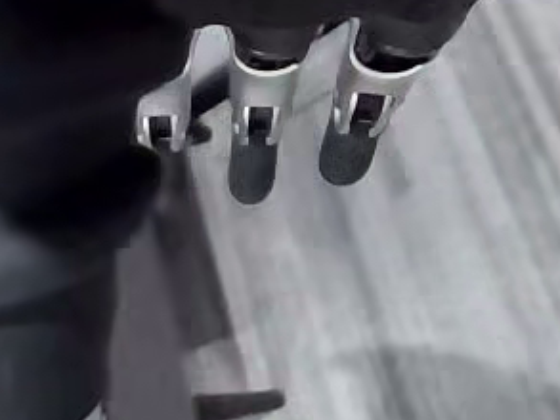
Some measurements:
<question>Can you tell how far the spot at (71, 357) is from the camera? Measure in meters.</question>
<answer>About 0.068 m.</answer>
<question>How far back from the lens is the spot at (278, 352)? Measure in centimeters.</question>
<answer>About 76.6 cm.</answer>
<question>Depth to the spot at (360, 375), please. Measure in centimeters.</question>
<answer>About 71.1 cm.</answer>
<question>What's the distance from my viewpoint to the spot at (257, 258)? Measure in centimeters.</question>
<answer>About 82.6 cm.</answer>
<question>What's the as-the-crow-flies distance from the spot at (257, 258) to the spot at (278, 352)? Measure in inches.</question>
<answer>About 5.5 in.</answer>
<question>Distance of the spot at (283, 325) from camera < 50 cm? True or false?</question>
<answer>False.</answer>
